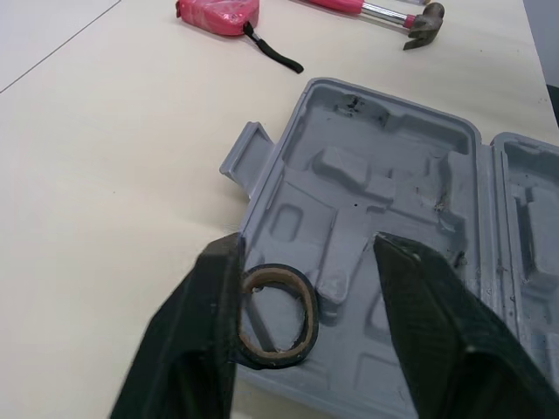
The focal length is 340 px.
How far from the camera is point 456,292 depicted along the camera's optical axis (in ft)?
0.21

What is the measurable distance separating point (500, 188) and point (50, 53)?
323 mm

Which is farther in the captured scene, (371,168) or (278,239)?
(371,168)

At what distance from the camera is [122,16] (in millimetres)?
297

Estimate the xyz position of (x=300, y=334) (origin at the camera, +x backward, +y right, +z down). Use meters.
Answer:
(-0.147, 0.008, 0.053)

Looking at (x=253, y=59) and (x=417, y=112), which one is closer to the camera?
(x=417, y=112)

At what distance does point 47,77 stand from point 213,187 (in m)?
0.15

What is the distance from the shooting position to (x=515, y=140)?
0.734ft

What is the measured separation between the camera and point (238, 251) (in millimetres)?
83

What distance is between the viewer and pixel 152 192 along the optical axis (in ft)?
0.64

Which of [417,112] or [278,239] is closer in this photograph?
[278,239]

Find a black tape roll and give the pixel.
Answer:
(275, 317)

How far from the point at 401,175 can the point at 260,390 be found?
0.14m

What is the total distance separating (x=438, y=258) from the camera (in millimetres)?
75

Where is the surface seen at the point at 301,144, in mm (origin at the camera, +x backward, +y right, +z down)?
(-222, 13, -43)

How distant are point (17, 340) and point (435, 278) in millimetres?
165

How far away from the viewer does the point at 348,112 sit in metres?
0.25

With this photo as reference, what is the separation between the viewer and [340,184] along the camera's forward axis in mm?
198
